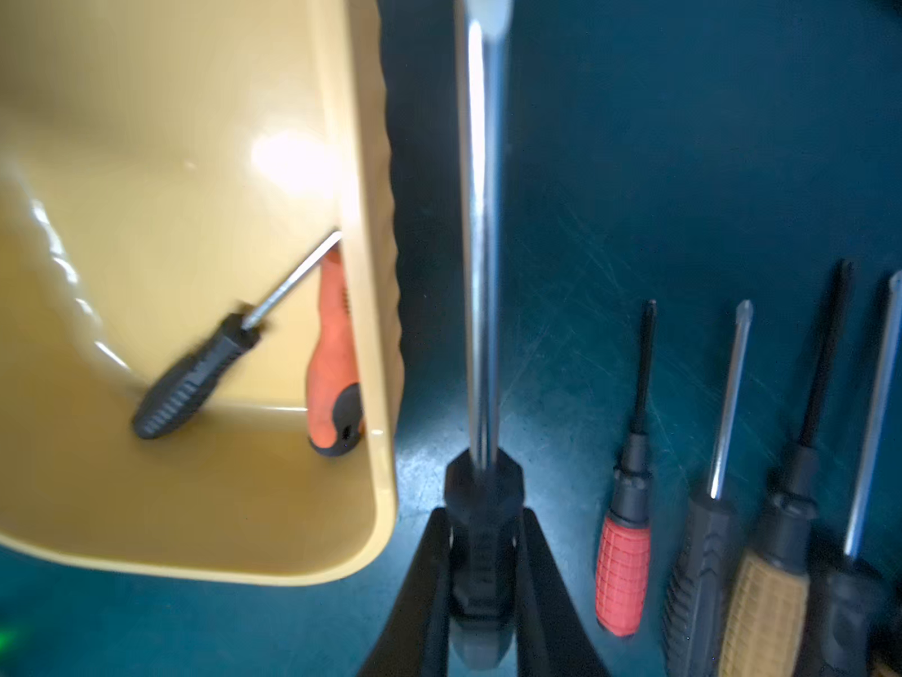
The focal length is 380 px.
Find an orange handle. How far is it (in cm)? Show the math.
Position in the image: (624, 544)
Opposite edges: (615, 635), (627, 527)
Size in pixels = √((627 − 615)² + (635 − 527)²) = 109 px
True size ≈ 4.2 cm
Depth = focal length × true size / size in pixels = 380 × 4.2 / 109 = 14.6 cm
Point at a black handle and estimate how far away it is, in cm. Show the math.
Position in the image: (181, 391)
Opposite edges: (137, 435), (243, 329)
Size in pixels = √((243 − 137)² + (435 − 329)²) = 150 px
True size ≈ 6.6 cm
Depth = focal length × true size / size in pixels = 380 × 6.6 / 150 = 16.7 cm
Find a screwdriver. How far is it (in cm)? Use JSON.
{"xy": [695, 588], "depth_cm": 14.7}
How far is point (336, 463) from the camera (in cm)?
16.0
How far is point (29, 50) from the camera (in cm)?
13.3
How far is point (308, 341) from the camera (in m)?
0.165
